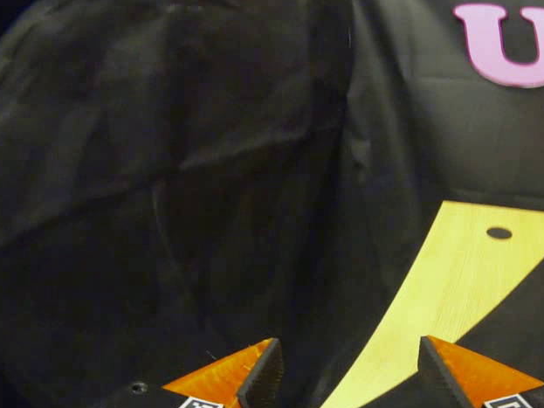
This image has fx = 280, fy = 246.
please estimate depth for the yellow wooden table at pixel (457, 270)
Use a full sentence.

The camera is separated from the yellow wooden table at pixel (457, 270) by 31.8 centimetres.

Farther one, point (175, 60) or point (536, 128)? Use a full sentence.

Comparing how far point (175, 60) and point (536, 128) are from the camera, the farther is point (536, 128).

Does the camera see point (351, 297) from a shorter distance than point (421, 271)? Return a boolean.

False

Check if point (258, 240) is closer to camera than point (154, 140). Return a boolean.

False

Could you estimate how far point (360, 16) is from the camera? Use a full sentence.

Point (360, 16) is at a depth of 66.4 centimetres.

Tell me the distance between point (421, 271) and the yellow wooden table at pixel (457, 270). Use a full sentence.

The actual distance between point (421, 271) and the yellow wooden table at pixel (457, 270) is close to 5.4 centimetres.

